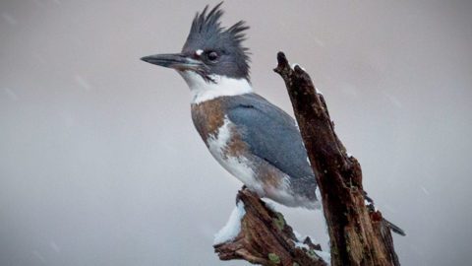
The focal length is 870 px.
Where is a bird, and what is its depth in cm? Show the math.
Location: (241, 114)
Edge pixels: (190, 30), (400, 232)
Apparent size = √((400 - 190)² + (232 - 30)²) = 291 px
True size ≈ 29.5 cm
Depth = focal length · true size / apparent size = 870 · 29.5 / 291 = 88.2 cm
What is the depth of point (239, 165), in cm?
86.5
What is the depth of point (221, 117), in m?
0.885
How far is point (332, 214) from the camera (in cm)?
66.8
